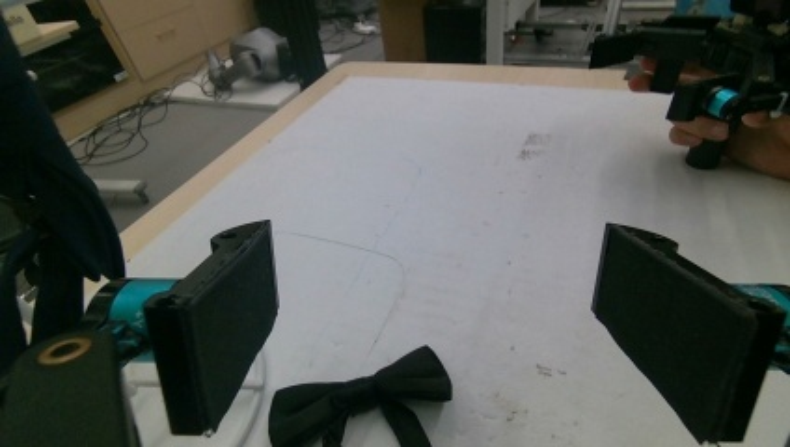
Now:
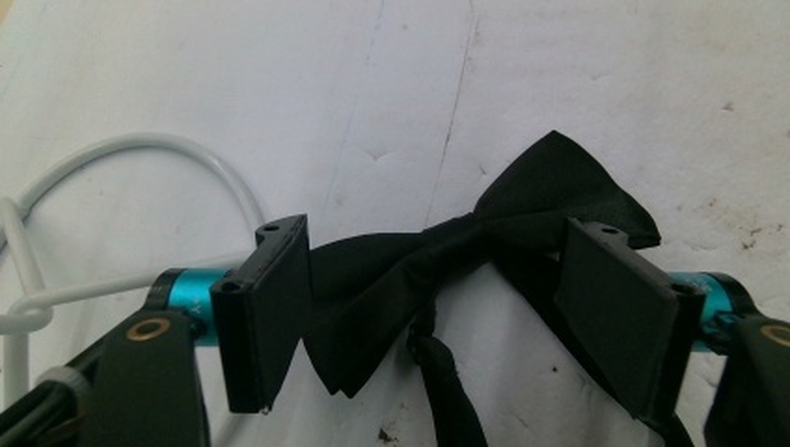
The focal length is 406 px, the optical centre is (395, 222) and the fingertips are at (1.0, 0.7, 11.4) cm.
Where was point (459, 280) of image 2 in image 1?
[361, 413]
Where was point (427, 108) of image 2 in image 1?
[369, 324]
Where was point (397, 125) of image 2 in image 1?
[352, 330]
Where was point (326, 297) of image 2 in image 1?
[283, 411]
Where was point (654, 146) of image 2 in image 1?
[475, 361]
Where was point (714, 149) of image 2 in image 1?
[502, 368]
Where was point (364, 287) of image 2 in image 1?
[308, 407]
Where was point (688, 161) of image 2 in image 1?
[489, 371]
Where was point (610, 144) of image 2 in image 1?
[454, 357]
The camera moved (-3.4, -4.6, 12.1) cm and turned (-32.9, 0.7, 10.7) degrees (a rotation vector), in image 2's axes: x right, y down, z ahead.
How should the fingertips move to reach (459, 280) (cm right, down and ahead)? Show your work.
In image 1: (361, 413)
Lens distortion: small
With the camera's turn undone = (361, 413) rotated by (32.9, -0.7, -10.7) degrees = (371, 171)
Disparity in y = 171 - 280 = -109 px
Pixels from centre = 171 - 222 = -51 px
Depth = (focal length · move down - pixels from centre · move ahead) / disparity = (406 · (-4.6) - (-51) · 12.1) / (-109) = (-1867.6 - (-617.1)) / (-109) = -1250.5 / (-109) = 11.5 cm
Right of the camera = (x - centre x) · depth / focal length = (459 - 395) · 11.5 / 406 = 1.8 cm
Down from the camera = (y - centre y) · depth / focal length = (280 - 222) · 11.5 / 406 = 1.6 cm
From the fingertips = (right, down, depth) - fingertips = (1.8, 1.6, 11.5) - (1.0, 0.7, 11.4) = (0.8, 0.9, 0.1) cm
Between the fingers? yes
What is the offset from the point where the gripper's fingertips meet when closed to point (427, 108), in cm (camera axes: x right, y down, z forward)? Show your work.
In image 1: (369, 324)
Lens distortion: small
With the camera's turn undone = (369, 324) rotated by (32.9, -0.7, -10.7) degrees = (360, 89)
Disparity in x = 360 - 427 = -67 px
Pixels from centre = 360 - 395 = -35 px
Depth = (focal length · move right - pixels from centre · move ahead) / disparity = (406 · (-3.4) - (-35) · 12.1) / (-67) = (-1380.4 - (-423.5)) / (-67) = -956.9 / (-67) = 14.3 cm
Right of the camera = (x - centre x) · depth / focal length = (427 - 395) · 14.3 / 406 = 1.1 cm
Down from the camera = (y - centre y) · depth / focal length = (108 - 222) · 14.3 / 406 = -4.0 cm
From the fingertips = (right, down, depth) - fingertips = (1.1, -4.0, 14.3) - (1.0, 0.7, 11.4) = (0.1, -4.7, 2.9) cm
Between the fingers? no
